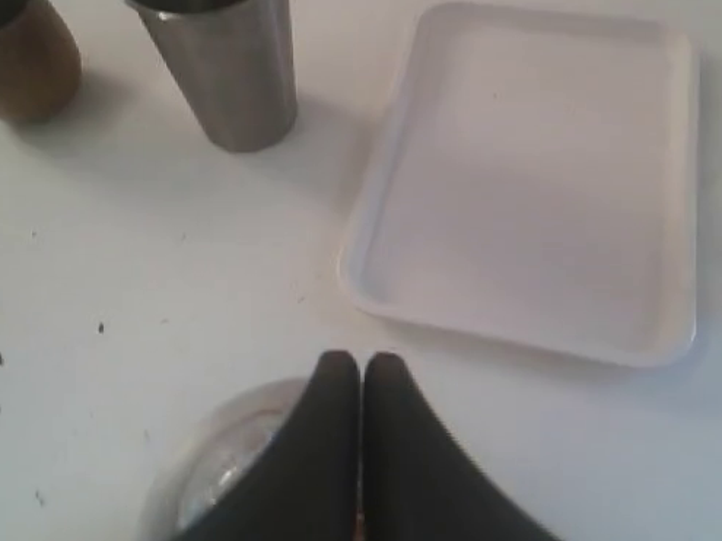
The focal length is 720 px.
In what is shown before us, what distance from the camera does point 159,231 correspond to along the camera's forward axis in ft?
1.35

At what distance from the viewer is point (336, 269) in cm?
39.2

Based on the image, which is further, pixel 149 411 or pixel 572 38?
pixel 572 38

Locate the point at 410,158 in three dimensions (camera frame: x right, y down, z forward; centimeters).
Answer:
(2.9, -6.7, 42.3)

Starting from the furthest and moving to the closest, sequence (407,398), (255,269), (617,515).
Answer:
1. (255,269)
2. (617,515)
3. (407,398)

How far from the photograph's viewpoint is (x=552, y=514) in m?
0.32

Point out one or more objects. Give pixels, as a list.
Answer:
- cap (215, 464)

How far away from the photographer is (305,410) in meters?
0.10

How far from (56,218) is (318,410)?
0.37 metres

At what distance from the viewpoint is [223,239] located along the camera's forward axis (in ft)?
1.33

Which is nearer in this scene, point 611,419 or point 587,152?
point 611,419

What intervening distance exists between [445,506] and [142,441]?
305 millimetres

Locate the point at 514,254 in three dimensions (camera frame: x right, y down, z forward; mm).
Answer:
(82, -9, 386)

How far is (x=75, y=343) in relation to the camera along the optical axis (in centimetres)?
38.1

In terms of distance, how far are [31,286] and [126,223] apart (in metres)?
0.06

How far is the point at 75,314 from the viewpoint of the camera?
15.36 inches

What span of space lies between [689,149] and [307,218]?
21.8cm

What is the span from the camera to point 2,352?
382 mm
